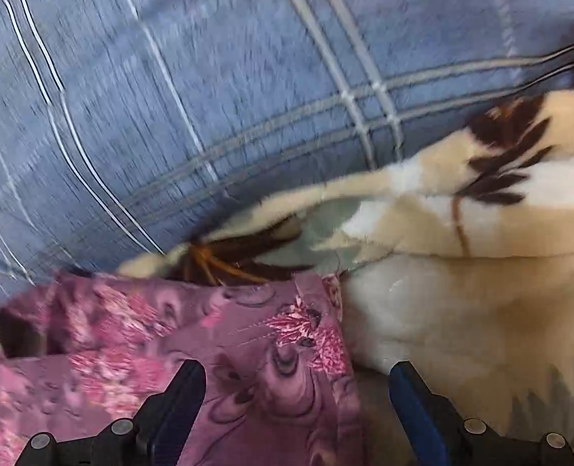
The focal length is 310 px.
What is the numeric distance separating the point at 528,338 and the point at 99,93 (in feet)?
0.740

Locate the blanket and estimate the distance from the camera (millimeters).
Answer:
(514, 299), 96 millimeters

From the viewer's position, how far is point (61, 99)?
12.9cm

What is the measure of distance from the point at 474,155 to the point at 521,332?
7.8 cm

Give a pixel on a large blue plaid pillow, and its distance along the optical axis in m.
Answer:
[162, 88], 0.125 m

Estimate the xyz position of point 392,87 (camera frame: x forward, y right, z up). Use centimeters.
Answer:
(11.3, 4.3, 6.2)

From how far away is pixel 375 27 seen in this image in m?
0.101

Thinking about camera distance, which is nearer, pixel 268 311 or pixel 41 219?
pixel 268 311

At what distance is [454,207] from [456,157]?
26 millimetres

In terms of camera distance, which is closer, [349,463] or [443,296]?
[349,463]

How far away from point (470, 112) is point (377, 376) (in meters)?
0.121

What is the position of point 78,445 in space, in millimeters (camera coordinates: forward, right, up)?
(55, -60, -56)

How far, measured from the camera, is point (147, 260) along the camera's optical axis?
0.581 feet

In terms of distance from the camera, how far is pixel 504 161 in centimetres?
11.0

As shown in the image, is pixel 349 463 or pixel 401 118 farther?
pixel 401 118

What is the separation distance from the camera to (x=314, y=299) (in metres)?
0.121

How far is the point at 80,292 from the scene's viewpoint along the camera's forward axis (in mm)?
172

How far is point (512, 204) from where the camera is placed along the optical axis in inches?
3.99

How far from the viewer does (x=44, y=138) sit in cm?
14.0
